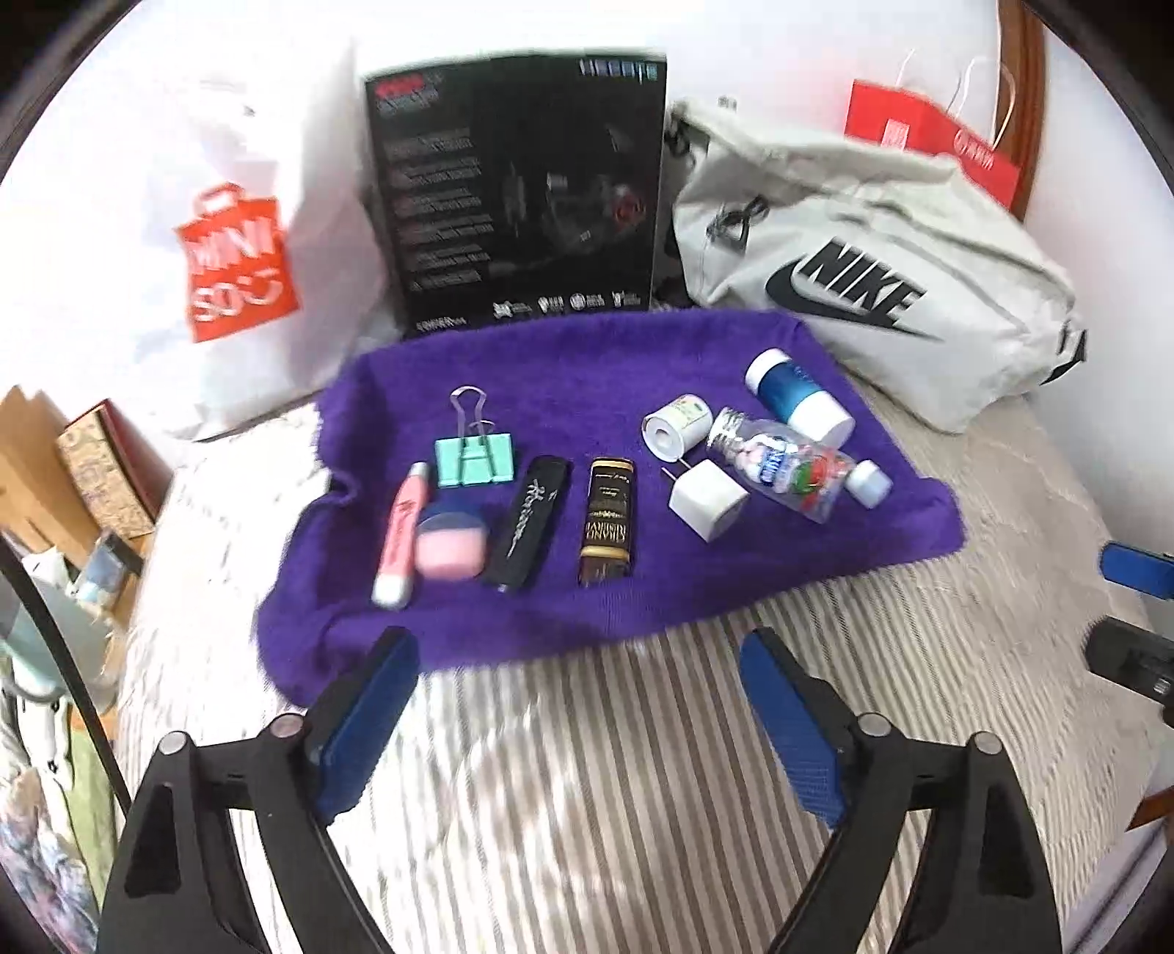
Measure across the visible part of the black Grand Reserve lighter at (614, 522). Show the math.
Real span ≈ 2.2 cm
Edge pixels: (585, 521), (631, 524)
Span in the image = √((631 − 585)² + (524 − 521)²) = 46 px
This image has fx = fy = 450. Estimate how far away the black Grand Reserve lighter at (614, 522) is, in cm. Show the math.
Depth = focal length × real span ÷ span in the image = 450 × 2.2 ÷ 46 = 21.5 cm
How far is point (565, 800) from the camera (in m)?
0.157
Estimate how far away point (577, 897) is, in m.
0.131
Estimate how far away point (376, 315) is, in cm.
31.0
